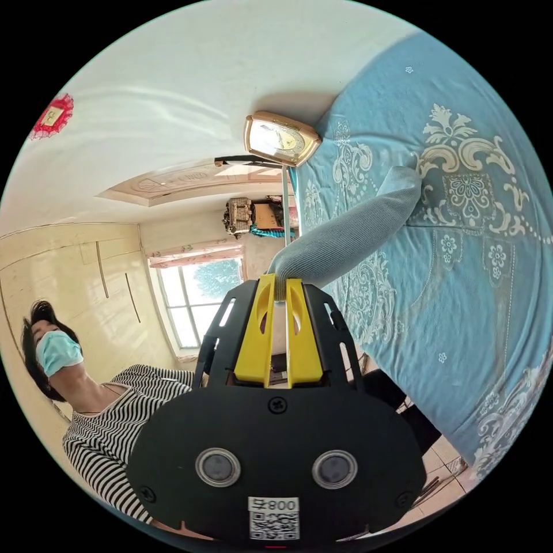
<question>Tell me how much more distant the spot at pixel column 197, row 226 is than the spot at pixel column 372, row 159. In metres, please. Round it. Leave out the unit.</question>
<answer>3.4</answer>
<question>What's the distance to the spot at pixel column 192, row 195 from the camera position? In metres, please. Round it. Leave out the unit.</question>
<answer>2.5</answer>
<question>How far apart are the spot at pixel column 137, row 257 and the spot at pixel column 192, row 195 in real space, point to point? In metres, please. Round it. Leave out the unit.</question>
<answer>2.8</answer>
